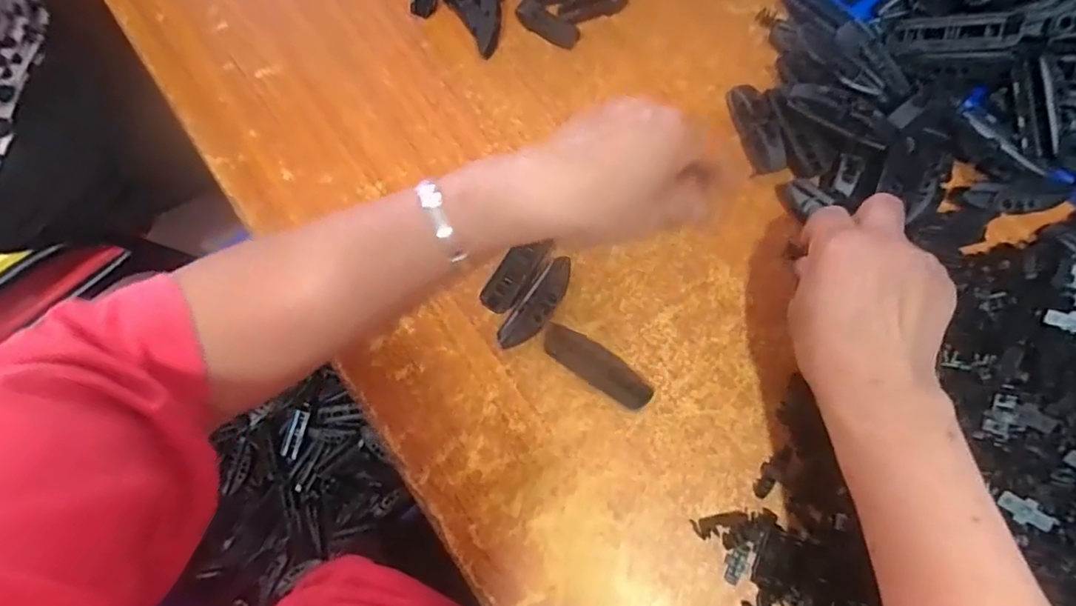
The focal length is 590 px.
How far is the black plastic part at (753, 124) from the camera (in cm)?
41.7
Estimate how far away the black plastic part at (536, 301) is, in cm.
38.2
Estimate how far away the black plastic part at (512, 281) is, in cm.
39.0
